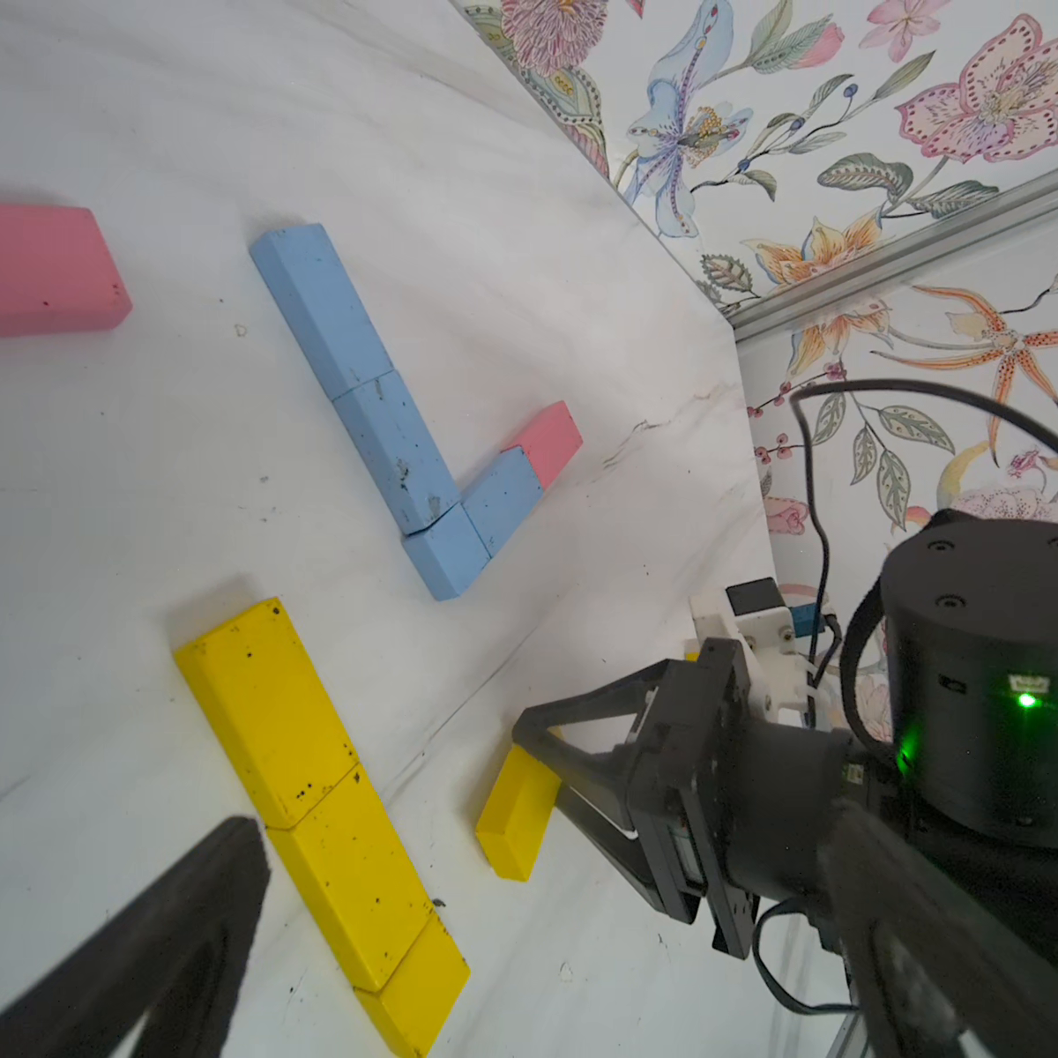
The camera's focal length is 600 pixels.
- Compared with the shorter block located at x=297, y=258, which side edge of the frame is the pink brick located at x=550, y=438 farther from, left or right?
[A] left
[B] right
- A
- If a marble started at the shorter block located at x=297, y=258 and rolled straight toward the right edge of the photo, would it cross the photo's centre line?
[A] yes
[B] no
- A
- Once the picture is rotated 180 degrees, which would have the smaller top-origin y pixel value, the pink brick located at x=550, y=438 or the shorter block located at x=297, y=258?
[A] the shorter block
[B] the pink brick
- B
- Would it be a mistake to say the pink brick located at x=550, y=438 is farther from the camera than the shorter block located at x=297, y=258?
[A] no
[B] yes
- A
